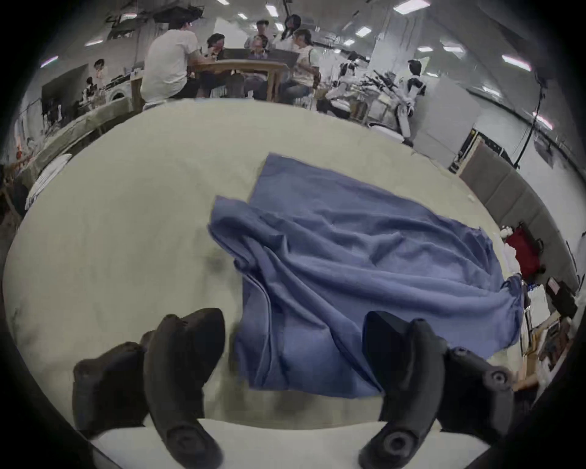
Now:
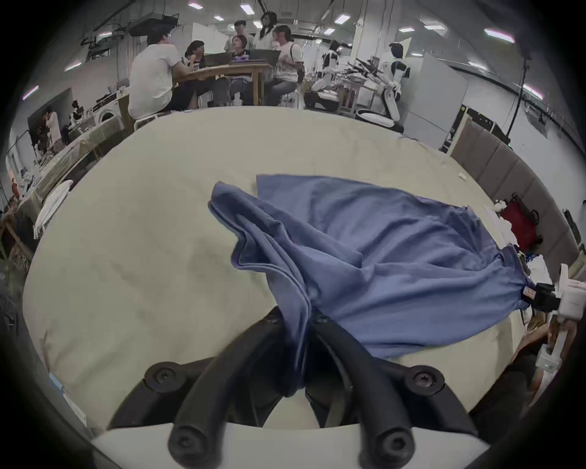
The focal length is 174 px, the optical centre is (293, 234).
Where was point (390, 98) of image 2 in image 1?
[402, 114]
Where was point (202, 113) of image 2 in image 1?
[213, 103]
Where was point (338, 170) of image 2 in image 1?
[351, 174]
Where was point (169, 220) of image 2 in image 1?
[147, 207]
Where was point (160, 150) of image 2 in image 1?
[159, 133]
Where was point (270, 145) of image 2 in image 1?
[277, 139]
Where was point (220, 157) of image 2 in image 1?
[219, 145]
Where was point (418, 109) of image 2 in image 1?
[429, 128]
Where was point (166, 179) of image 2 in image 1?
[157, 162]
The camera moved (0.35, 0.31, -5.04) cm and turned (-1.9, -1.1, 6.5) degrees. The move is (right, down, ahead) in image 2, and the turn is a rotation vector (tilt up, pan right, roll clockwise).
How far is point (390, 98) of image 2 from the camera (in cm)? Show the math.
Same point in image 1: (402, 114)
Lens distortion: too large to triangulate
Depth by eye ≈ 163.4 cm
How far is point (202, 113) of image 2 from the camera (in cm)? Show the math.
Same point in image 1: (213, 103)
Lens distortion: too large to triangulate
Depth by eye ≈ 63.2 cm
